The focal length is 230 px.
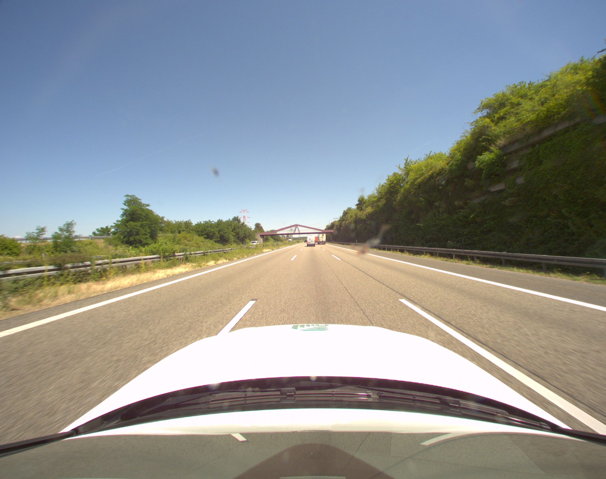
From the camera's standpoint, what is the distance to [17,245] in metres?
29.7

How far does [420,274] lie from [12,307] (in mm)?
12358

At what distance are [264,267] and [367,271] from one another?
580cm

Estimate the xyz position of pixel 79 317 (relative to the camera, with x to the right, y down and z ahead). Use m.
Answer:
(-4.59, 1.58, 4.58)

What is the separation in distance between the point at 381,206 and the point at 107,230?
67.6 meters

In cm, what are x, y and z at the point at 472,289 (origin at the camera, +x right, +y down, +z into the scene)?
(483, 148, 663)

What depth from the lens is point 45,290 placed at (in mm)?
6268

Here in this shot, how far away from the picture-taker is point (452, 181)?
21.2 meters

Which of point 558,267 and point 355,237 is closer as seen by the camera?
point 558,267

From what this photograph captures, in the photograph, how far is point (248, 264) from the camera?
1439 cm

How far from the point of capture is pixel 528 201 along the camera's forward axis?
13.2 m

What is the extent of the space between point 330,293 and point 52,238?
149 ft

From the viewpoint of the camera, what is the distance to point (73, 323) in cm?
430

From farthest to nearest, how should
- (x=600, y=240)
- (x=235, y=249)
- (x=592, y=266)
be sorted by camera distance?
1. (x=235, y=249)
2. (x=600, y=240)
3. (x=592, y=266)

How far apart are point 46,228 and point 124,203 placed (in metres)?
15.9

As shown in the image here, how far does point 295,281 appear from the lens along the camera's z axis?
8.30 metres

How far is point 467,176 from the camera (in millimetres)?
19335

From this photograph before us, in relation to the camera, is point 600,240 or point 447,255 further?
point 447,255

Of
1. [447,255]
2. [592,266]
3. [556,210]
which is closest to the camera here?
[592,266]

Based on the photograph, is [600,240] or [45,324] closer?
[45,324]

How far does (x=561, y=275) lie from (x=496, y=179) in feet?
32.6

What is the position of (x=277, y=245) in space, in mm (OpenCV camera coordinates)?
(-6786, 1756, 52408)

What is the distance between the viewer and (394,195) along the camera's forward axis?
1449 inches
